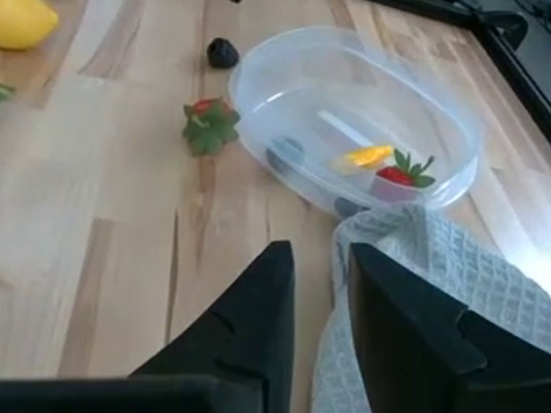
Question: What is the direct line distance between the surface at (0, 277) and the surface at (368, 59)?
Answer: 0.307 meters

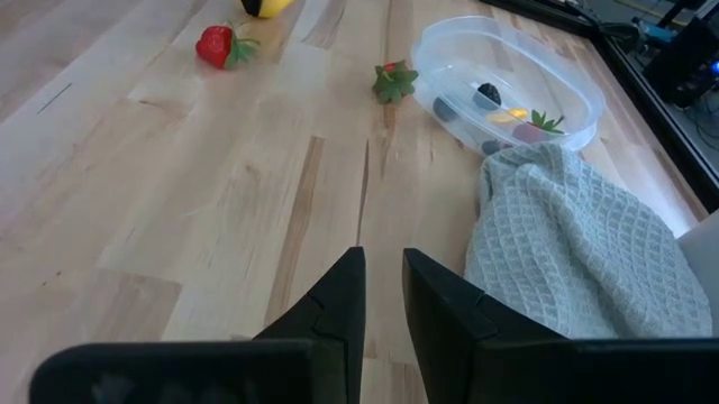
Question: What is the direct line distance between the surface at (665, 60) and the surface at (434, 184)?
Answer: 3.705 meters

